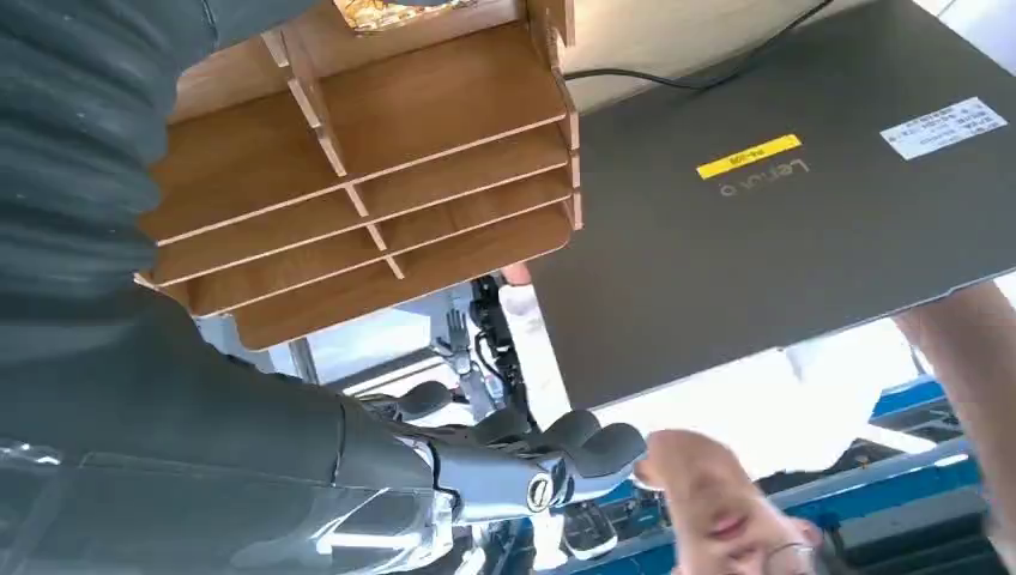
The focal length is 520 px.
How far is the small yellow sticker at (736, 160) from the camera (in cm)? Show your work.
Actual size ≈ 7.7 cm
Edges: (698, 174), (796, 139)
Size in the image = sqrt((796 - 698)^2 + (174 - 139)^2) = 104 px
Depth = focal length * actual size / size in the image = 520 * 7.7 / 104 = 38.5 cm
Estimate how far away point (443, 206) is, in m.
0.289
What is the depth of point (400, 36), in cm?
23.5
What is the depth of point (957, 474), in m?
3.737
